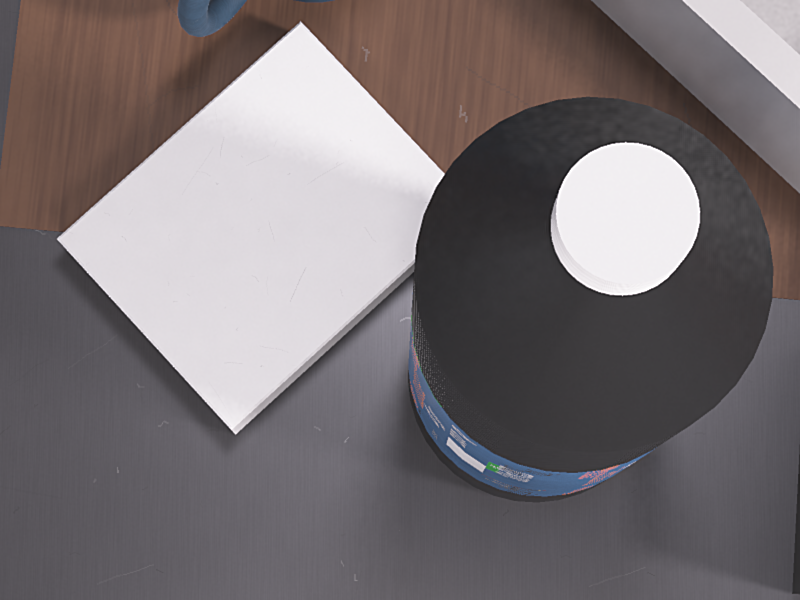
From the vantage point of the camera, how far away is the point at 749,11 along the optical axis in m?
0.703

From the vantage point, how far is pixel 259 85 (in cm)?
75.5

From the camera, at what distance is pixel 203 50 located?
2.552 ft

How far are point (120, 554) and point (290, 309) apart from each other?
104mm

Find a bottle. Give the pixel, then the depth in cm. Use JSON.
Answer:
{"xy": [581, 295], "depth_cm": 47.6}

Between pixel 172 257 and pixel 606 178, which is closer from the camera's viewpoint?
pixel 606 178

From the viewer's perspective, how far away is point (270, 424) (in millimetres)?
759

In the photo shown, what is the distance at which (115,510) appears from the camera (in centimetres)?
75.5

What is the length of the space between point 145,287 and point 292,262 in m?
0.051

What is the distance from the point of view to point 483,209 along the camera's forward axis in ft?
1.662

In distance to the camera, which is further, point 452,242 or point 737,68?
point 737,68

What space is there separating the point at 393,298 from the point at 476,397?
0.801 feet

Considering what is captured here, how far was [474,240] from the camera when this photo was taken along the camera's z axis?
506 millimetres

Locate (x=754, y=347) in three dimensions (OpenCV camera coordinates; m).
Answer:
(0.086, 0.012, 0.527)

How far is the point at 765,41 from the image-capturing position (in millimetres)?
702

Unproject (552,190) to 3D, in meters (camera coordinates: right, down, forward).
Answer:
(0.034, -0.024, 0.483)

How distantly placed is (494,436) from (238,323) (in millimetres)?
202

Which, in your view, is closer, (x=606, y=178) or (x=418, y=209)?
(x=606, y=178)
